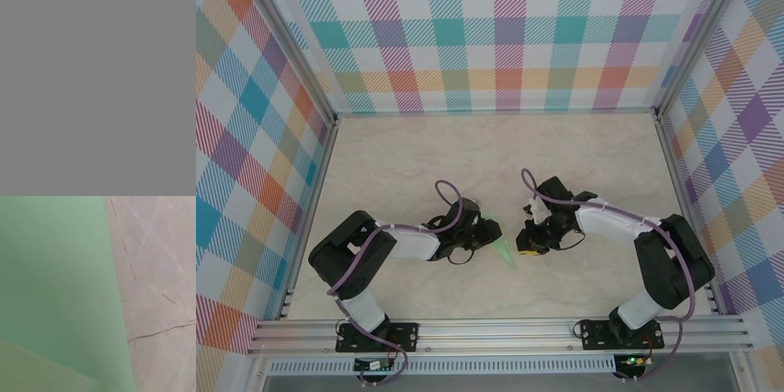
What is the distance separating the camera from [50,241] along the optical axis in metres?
0.087

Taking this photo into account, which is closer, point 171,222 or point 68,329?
point 68,329

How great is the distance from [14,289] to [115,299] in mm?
29

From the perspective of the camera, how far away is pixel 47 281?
0.087 m

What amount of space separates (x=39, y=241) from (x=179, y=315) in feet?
0.177

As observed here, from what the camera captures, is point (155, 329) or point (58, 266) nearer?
point (58, 266)

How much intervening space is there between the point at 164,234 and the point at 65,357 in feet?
0.155

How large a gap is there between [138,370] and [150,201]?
0.156 feet

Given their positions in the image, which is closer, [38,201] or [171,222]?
[38,201]

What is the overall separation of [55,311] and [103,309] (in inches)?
0.56

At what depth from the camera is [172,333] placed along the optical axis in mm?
116

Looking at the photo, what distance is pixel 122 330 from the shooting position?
0.335 ft

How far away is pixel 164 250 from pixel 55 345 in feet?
0.147

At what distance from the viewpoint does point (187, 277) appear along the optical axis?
120mm

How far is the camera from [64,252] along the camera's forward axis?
89 mm

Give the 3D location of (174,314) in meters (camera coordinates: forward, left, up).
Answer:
(0.116, -0.024, -0.007)

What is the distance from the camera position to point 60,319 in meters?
0.089

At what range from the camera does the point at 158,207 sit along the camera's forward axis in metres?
0.109

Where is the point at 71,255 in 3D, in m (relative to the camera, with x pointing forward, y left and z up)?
(0.090, 0.006, 0.009)

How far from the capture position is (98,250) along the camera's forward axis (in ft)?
0.313

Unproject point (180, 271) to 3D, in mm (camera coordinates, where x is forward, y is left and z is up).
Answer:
(117, -26, 7)
